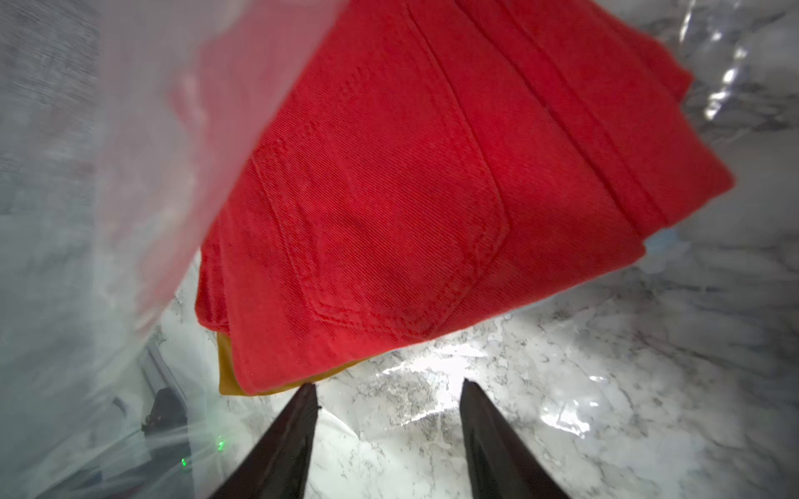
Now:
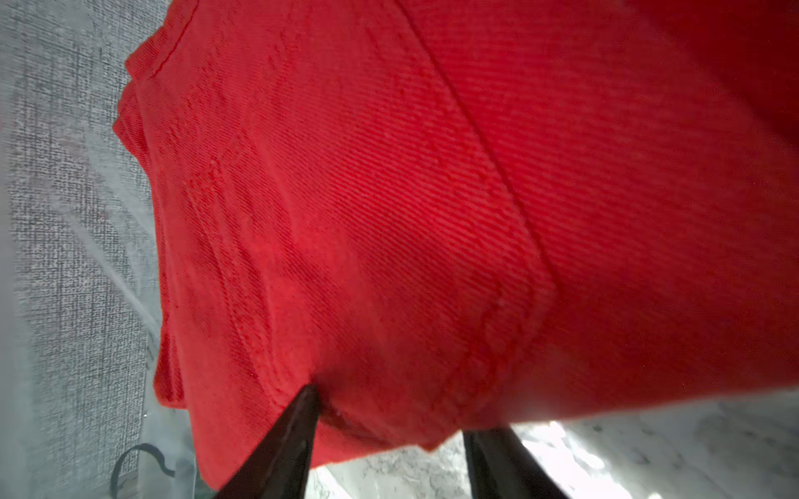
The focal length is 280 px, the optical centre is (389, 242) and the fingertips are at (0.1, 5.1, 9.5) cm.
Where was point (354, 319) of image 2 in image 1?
[390, 249]
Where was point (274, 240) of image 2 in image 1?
[330, 201]
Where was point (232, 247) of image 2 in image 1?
[290, 204]
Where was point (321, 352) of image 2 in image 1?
[362, 273]
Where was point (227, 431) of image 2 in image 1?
[272, 336]
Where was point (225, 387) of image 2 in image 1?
[275, 303]
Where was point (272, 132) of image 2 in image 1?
[341, 129]
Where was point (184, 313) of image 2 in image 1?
[238, 249]
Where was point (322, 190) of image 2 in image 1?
[384, 171]
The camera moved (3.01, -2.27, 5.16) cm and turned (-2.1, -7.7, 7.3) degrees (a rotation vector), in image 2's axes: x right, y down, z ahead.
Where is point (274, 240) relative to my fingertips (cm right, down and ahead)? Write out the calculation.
Same point in image 1: (330, 201)
Lens distortion: small
Without the rotation = (330, 201) rotated by (2.1, 7.7, -7.3) degrees = (363, 197)
Shift in x = 363 - 274 = 89 px
Pixels from centre = 363 - 389 = -26 px
Depth = (focal length * move right - pixels from centre * move ahead) / shift = (280 * 3.01 - (-26) * 5.16) / 89 = (842.8 - (-134.16)) / 89 = 976.96 / 89 = 11.0 cm
Right of the camera = (x - centre x) * depth / focal length = (274 - 389) * 11.0 / 280 = -4.5 cm
Down from the camera = (y - centre y) * depth / focal length = (240 - 242) * 11.0 / 280 = -0.1 cm
Offset = (right, down, depth) - fingertips = (-4.5, -0.1, 11.0) - (0.1, 5.1, 9.5) = (-4.6, -5.2, 1.5) cm
Between the fingers? no
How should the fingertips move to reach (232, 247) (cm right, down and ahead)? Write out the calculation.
Same point in image 1: (290, 204)
Lens distortion: small
Without the rotation = (290, 204) rotated by (2.1, 7.7, -7.3) degrees = (326, 205)
Shift in x = 326 - 232 = 94 px
Pixels from centre = 326 - 389 = -63 px
Depth = (focal length * move right - pixels from centre * move ahead) / shift = (280 * 3.01 - (-63) * 5.16) / 94 = (842.8 - (-325.08)) / 94 = 1167.88 / 94 = 12.4 cm
Right of the camera = (x - centre x) * depth / focal length = (232 - 389) * 12.4 / 280 = -7.0 cm
Down from the camera = (y - centre y) * depth / focal length = (247 - 242) * 12.4 / 280 = 0.2 cm
Offset = (right, down, depth) - fingertips = (-7.0, 0.2, 12.4) - (0.1, 5.1, 9.5) = (-7.1, -4.9, 2.9) cm
Between the fingers? no
